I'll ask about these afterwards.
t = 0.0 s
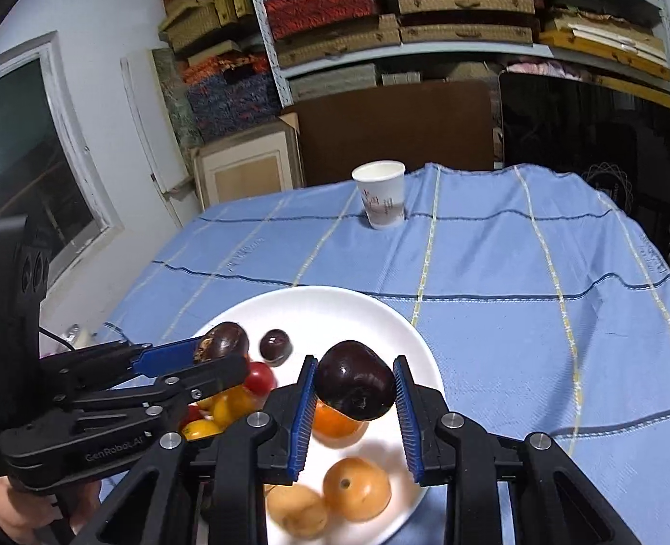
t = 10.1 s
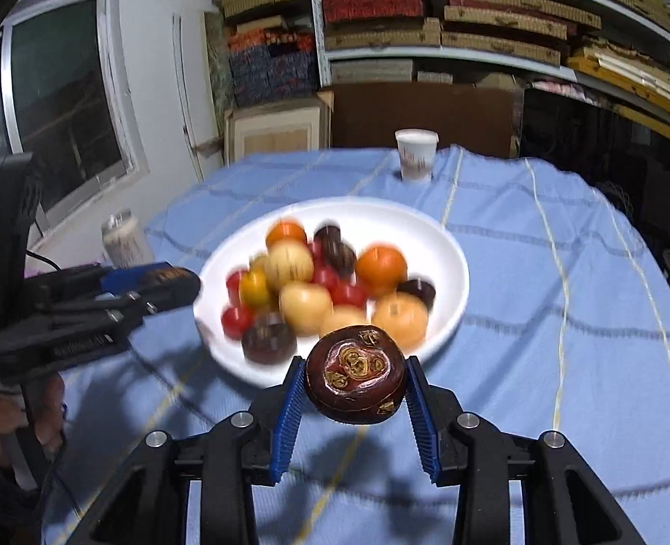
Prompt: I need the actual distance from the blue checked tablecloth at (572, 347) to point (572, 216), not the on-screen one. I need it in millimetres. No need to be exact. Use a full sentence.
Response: Taking depth into account, the blue checked tablecloth at (572, 347) and point (572, 216) are 291 millimeters apart.

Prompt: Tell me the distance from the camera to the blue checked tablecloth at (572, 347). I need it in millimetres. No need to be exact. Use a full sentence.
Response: The range from the camera to the blue checked tablecloth at (572, 347) is 194 millimeters.

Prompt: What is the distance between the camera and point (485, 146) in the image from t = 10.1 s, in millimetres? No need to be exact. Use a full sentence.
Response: The scene depth at point (485, 146) in the image from t = 10.1 s is 1094 millimeters.

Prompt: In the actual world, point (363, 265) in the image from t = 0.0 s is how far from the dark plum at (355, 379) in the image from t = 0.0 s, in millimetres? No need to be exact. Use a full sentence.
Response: The vector from point (363, 265) in the image from t = 0.0 s to the dark plum at (355, 379) in the image from t = 0.0 s has a length of 272 millimeters.

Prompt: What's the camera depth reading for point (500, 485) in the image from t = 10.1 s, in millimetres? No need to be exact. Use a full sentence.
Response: The distance between the lens and point (500, 485) in the image from t = 10.1 s is 46 millimeters.

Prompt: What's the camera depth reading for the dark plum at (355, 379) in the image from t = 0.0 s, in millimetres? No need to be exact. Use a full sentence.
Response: Seen from the camera, the dark plum at (355, 379) in the image from t = 0.0 s lies at a depth of 102 millimeters.

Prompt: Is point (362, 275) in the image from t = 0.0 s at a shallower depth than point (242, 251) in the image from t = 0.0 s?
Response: Yes.

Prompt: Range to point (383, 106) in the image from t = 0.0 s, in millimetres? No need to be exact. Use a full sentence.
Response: The distance between the lens and point (383, 106) in the image from t = 0.0 s is 1064 millimeters.

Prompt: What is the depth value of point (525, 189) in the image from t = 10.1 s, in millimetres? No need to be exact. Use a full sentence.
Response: The distance from the camera to point (525, 189) in the image from t = 10.1 s comes out to 433 millimeters.

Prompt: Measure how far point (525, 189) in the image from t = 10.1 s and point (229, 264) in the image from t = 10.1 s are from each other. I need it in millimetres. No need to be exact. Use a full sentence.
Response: The straight-line distance between point (525, 189) in the image from t = 10.1 s and point (229, 264) in the image from t = 10.1 s is 486 millimeters.

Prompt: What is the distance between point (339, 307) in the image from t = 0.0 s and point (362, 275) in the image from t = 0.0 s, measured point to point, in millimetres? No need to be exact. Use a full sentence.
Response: The segment joining point (339, 307) in the image from t = 0.0 s and point (362, 275) in the image from t = 0.0 s has a length of 90 millimeters.

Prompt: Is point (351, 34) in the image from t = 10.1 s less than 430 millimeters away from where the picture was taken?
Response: No.

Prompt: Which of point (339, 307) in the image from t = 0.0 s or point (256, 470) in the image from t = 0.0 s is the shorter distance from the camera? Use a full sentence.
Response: Between point (339, 307) in the image from t = 0.0 s and point (256, 470) in the image from t = 0.0 s, the one more in the foreground is point (256, 470) in the image from t = 0.0 s.

